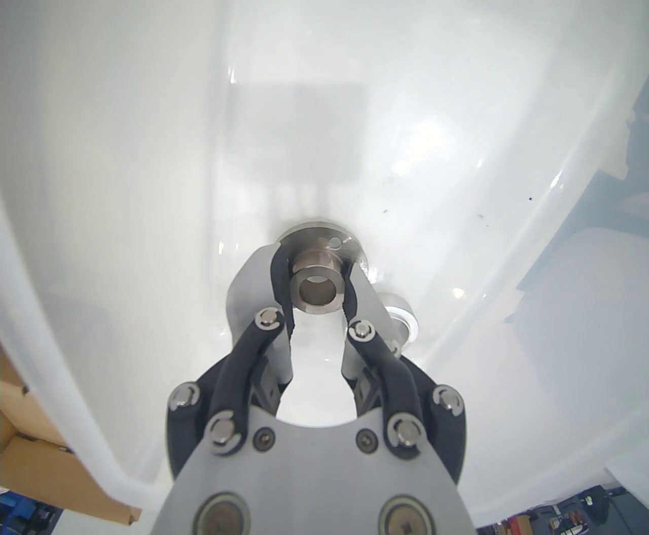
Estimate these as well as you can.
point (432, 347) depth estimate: 0.18 meters
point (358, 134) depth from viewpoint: 0.11 meters
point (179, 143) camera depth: 0.12 meters
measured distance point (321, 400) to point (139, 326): 0.16 meters
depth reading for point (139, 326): 0.18 meters
